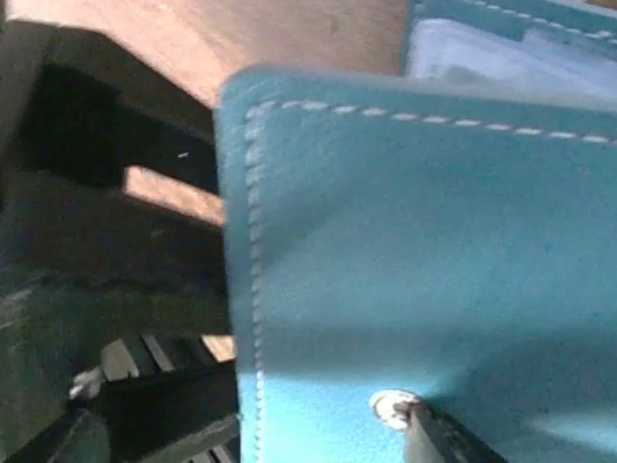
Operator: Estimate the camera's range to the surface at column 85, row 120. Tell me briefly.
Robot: Around 11.4 cm.
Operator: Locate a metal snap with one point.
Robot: column 388, row 409
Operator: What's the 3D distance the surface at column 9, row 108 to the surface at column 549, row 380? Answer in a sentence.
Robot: My estimate is 8.3 cm.
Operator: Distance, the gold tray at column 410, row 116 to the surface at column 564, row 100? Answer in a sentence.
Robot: I can't spot any gold tray.
